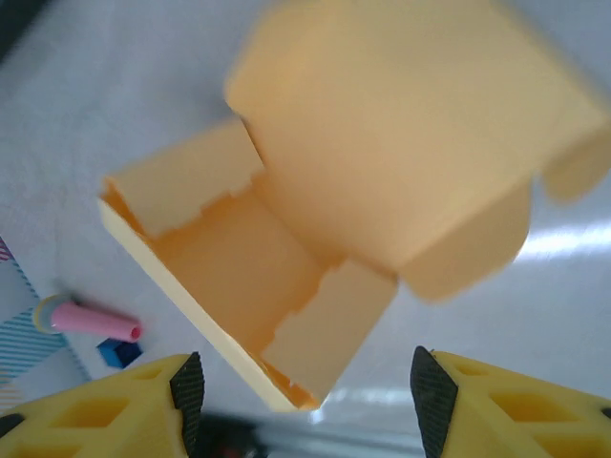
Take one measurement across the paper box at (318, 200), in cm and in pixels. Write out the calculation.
Physical size: about 21.9 cm
Edge pixels: (189, 318), (518, 19)
Size in pixels = sqrt((518 - 189)^2 + (318 - 19)^2) = 445 px
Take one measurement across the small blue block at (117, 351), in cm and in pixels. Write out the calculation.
Physical size: about 3.7 cm
Edge pixels: (105, 360), (131, 342)
Size in pixels = sqrt((131 - 105)^2 + (360 - 342)^2) = 32 px
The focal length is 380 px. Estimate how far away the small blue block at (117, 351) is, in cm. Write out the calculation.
Distance = focal length * physical size / size in pixels = 380 * 3.7 / 32 = 43.9 cm
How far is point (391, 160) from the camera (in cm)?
22.2
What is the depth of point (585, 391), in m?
0.22
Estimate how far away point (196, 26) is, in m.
0.25
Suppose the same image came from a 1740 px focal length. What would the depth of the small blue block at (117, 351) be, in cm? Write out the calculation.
Distance = focal length * physical size / size in pixels = 1740 * 3.7 / 32 = 201.2 cm
